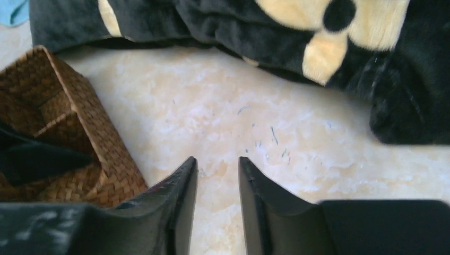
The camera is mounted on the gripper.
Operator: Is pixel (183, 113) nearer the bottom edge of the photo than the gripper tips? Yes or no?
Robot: No.
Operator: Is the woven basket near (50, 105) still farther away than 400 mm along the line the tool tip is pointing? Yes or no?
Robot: No.
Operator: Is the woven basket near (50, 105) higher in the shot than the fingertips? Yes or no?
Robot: Yes.
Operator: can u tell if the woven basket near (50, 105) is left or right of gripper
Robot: Left.
